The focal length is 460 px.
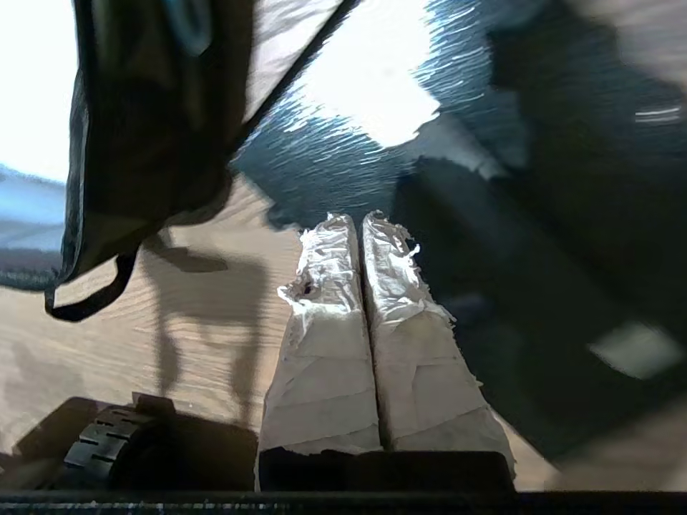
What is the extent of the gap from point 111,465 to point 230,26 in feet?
1.388

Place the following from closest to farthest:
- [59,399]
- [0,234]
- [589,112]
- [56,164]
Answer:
[589,112] < [0,234] < [56,164] < [59,399]

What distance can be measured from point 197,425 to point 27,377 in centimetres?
24.5

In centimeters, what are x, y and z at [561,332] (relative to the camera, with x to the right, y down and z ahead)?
(11.7, 4.0, 25.4)

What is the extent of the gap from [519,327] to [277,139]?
0.552ft

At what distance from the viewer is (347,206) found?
0.258 metres

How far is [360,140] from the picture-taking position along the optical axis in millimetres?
241

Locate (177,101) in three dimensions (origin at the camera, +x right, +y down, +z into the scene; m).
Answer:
(-0.115, -0.108, 0.311)

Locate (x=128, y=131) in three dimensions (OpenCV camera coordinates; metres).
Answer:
(-0.135, -0.078, 0.280)

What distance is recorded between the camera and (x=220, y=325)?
1.585 feet

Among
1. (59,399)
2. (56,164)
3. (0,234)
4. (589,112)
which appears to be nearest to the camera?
(589,112)

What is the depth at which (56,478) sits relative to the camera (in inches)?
17.12

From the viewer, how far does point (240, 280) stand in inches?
18.06

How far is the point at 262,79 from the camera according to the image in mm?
365

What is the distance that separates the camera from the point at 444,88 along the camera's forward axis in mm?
224

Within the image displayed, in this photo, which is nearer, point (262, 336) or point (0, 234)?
point (0, 234)

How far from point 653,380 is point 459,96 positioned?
182 millimetres

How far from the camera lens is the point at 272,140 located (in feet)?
0.821

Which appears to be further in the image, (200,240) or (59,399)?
(59,399)

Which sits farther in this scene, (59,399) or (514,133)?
(59,399)

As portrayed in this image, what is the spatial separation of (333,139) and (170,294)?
31.4 centimetres

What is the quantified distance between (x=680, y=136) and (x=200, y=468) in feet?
1.852

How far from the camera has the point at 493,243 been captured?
0.806 feet
